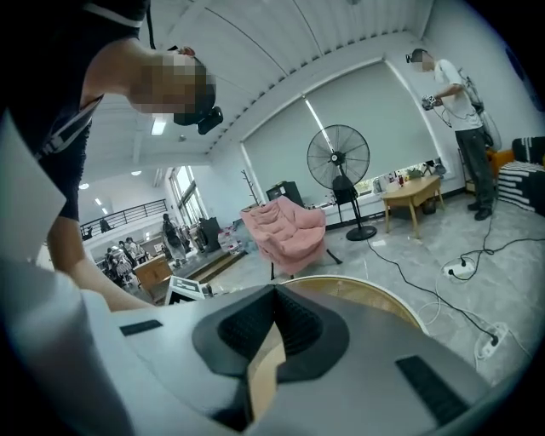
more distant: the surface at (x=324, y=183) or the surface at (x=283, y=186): The surface at (x=283, y=186)
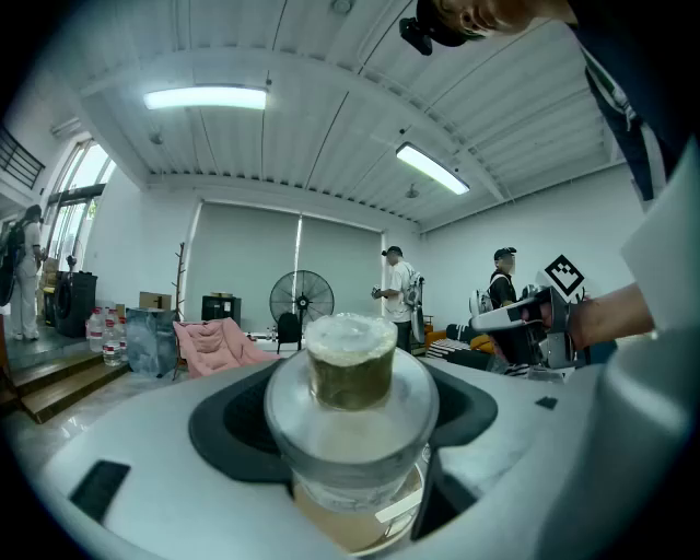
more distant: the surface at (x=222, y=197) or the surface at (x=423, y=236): The surface at (x=423, y=236)
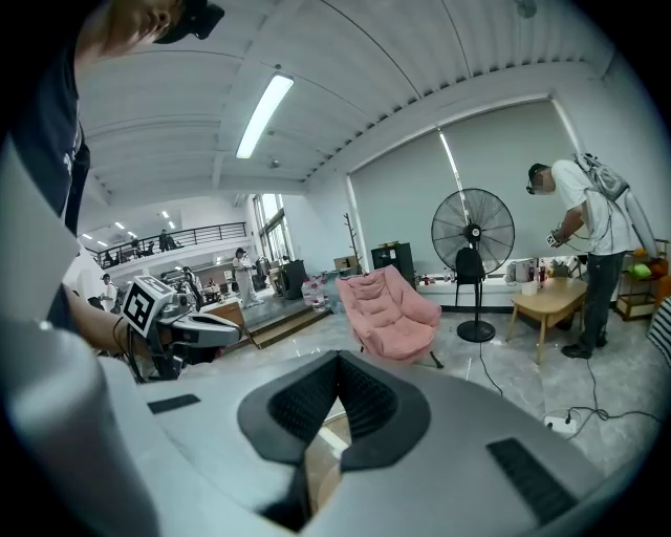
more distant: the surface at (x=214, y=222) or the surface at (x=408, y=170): The surface at (x=214, y=222)
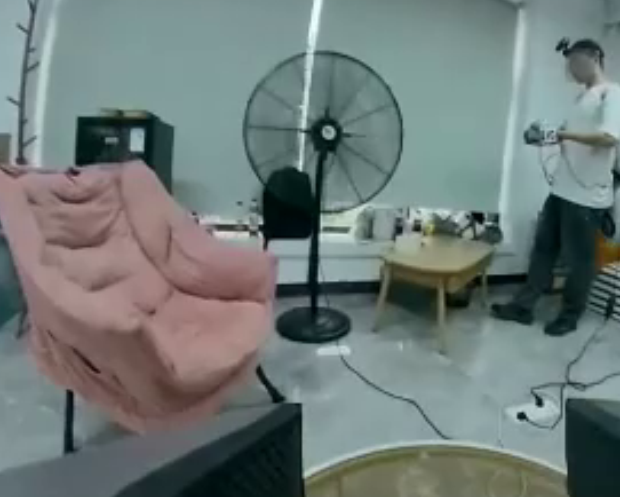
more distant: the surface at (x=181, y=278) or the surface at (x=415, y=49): The surface at (x=415, y=49)
